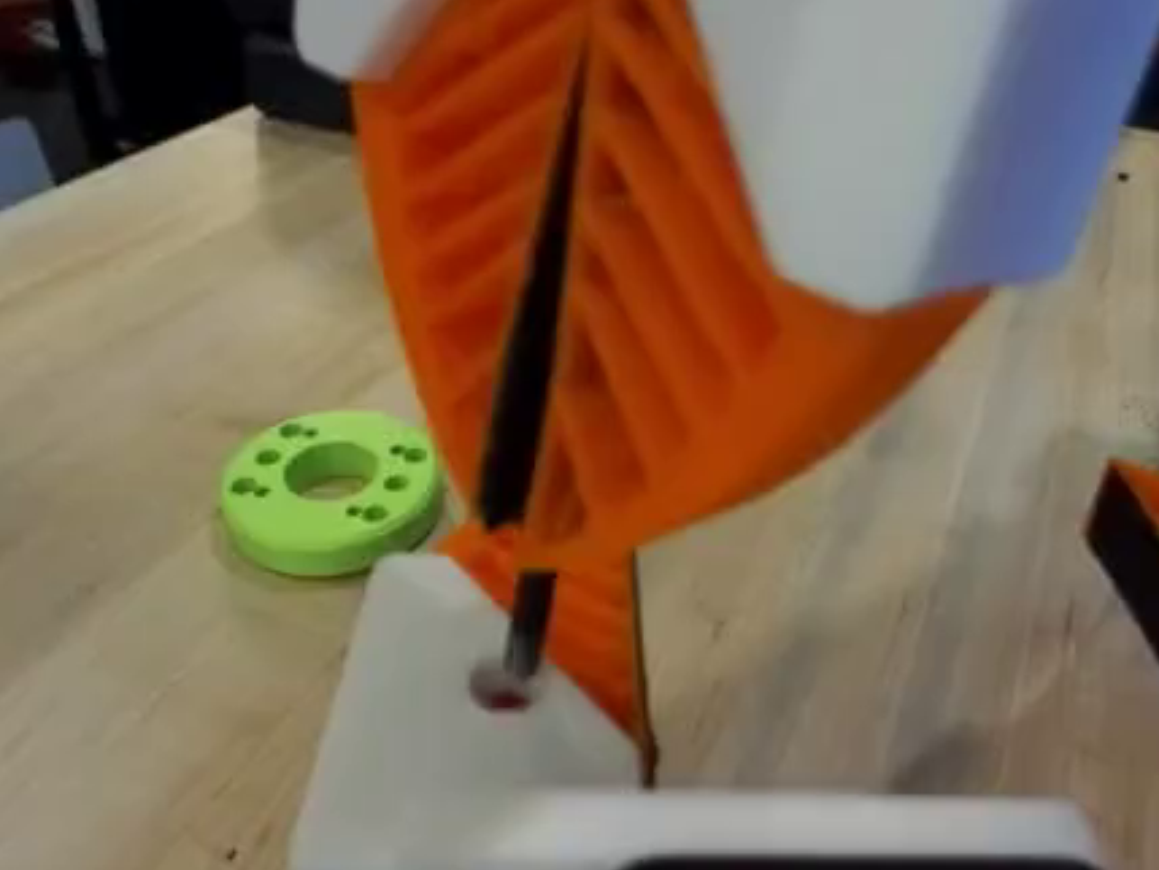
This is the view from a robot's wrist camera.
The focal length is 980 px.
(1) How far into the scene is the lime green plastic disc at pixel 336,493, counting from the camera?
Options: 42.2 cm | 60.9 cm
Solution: 42.2 cm
